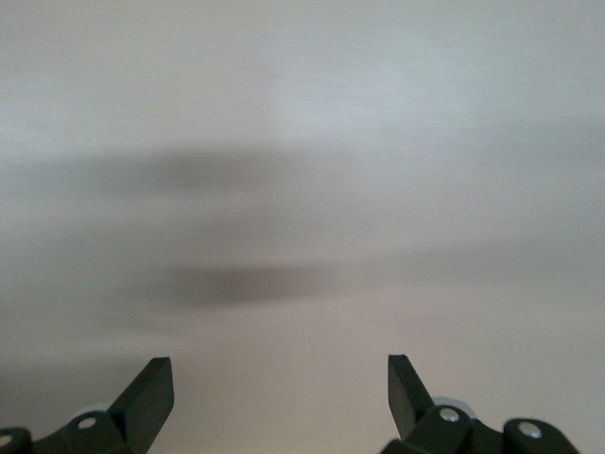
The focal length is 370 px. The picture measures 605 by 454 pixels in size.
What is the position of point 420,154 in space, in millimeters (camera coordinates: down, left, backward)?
(-56, -88, -278)

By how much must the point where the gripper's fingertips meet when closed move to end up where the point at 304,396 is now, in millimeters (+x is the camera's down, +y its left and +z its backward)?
(92, -11, -165)

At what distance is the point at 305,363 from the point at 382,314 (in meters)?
0.080

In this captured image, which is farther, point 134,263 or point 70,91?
point 134,263

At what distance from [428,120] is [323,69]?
86mm

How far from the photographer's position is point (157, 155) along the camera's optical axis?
0.272m

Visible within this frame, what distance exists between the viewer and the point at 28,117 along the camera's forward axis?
0.859ft

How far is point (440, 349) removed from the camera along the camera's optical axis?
0.322m

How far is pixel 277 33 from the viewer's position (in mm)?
253

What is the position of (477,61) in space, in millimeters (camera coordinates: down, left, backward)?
(-120, -125, -262)

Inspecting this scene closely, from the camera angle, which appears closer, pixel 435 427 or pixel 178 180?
pixel 435 427

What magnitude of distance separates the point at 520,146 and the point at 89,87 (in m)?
0.321

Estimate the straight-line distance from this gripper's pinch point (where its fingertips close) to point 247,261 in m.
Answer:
0.141

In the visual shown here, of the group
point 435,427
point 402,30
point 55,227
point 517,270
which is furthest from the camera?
point 517,270

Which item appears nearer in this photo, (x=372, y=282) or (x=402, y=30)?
(x=402, y=30)

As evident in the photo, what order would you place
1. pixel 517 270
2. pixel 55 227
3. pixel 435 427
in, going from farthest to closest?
1. pixel 517 270
2. pixel 55 227
3. pixel 435 427

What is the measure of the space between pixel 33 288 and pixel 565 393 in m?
0.475

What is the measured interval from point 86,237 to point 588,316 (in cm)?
42.6

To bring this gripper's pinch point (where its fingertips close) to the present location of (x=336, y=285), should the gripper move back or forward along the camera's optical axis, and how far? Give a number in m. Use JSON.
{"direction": "forward", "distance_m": 0.140}

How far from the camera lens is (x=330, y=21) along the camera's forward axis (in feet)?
0.826

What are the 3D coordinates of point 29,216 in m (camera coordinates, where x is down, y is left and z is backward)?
(-0.010, 0.212, -0.280)

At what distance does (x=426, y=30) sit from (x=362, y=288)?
200mm

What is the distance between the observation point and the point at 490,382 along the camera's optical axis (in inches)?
13.01

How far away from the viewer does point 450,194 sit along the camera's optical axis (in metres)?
0.287

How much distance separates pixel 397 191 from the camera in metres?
0.285

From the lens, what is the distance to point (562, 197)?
0.289 meters

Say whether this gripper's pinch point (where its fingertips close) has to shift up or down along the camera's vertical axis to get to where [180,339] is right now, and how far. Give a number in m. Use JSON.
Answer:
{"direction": "down", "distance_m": 0.035}
